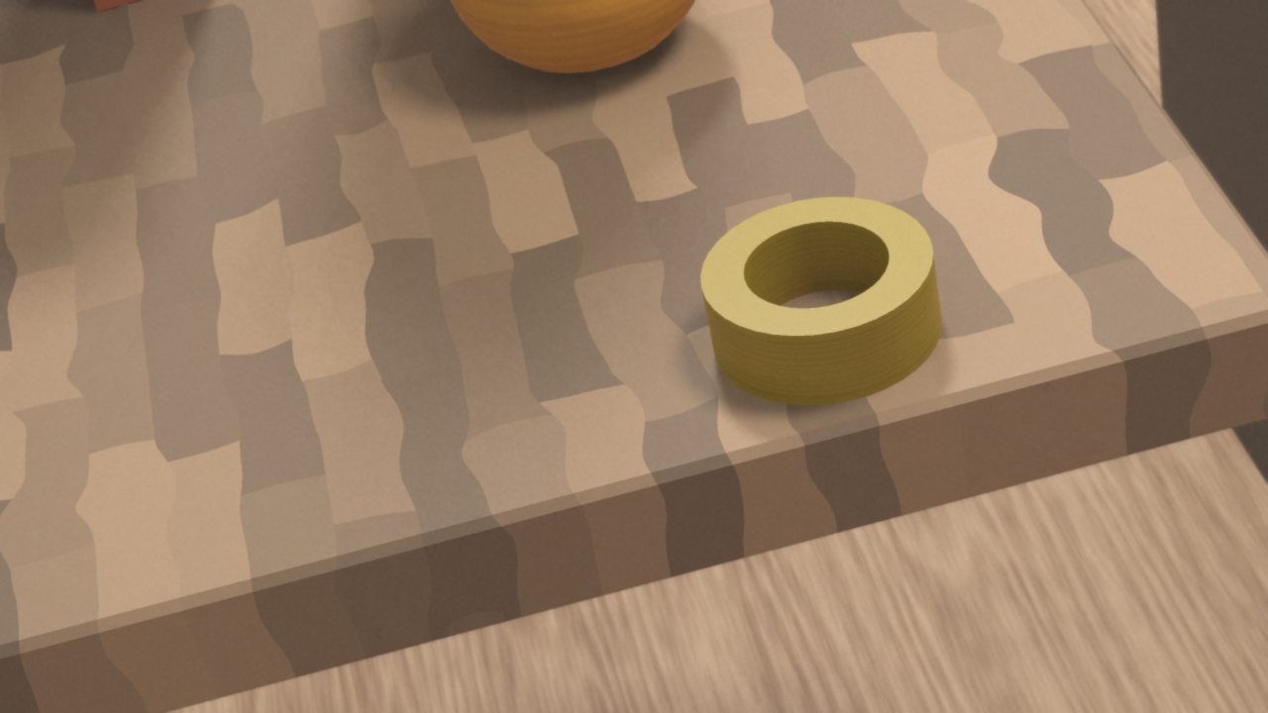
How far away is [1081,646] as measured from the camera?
1551 mm

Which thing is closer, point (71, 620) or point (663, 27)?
point (71, 620)

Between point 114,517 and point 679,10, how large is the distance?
0.200 metres

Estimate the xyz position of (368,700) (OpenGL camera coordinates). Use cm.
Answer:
(-16.1, -20.8, -161.8)

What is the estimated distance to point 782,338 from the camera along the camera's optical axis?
22.30 inches

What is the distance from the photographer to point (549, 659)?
1.619 metres

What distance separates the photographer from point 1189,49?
5.114 ft

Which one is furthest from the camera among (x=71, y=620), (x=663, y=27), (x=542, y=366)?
(x=663, y=27)

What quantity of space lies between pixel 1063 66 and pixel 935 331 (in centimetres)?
11.3

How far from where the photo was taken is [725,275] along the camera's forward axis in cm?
58.6

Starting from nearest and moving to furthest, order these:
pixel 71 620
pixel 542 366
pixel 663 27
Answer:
pixel 71 620 < pixel 542 366 < pixel 663 27

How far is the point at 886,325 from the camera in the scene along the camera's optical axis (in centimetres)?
56.7

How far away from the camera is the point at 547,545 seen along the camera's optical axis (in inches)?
22.46

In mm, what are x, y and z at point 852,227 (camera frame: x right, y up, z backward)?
(48, 29, -594)

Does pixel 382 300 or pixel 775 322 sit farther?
pixel 382 300

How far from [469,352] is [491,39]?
0.106 metres

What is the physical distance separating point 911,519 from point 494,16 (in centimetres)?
102.9

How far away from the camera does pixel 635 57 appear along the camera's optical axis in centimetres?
69.1

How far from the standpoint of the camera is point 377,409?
1.973 feet

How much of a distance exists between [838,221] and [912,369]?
0.040 m

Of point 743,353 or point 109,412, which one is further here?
point 109,412

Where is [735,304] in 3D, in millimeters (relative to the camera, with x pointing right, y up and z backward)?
(22, 11, -577)
